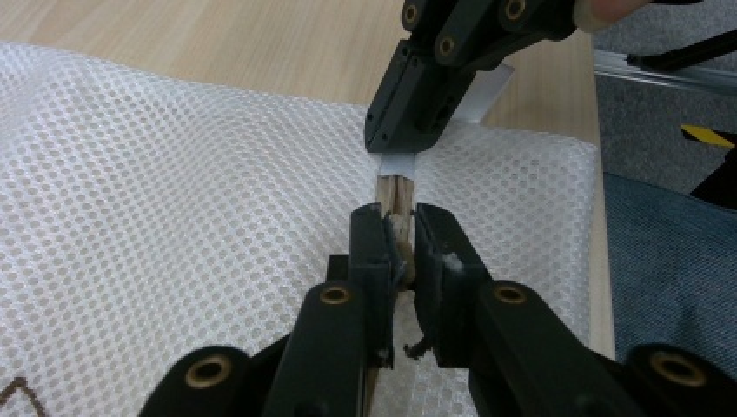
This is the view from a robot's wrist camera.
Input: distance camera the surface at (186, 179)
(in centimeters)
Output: 14.4 centimeters.
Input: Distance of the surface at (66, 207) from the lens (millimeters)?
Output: 137 millimeters from the camera.
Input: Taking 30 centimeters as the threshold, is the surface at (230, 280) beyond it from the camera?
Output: no
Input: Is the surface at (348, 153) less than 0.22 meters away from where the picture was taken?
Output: yes
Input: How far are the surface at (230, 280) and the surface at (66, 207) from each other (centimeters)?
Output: Roughly 6.9 centimeters.
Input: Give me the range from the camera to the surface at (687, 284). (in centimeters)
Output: 17.3 centimeters, roughly.
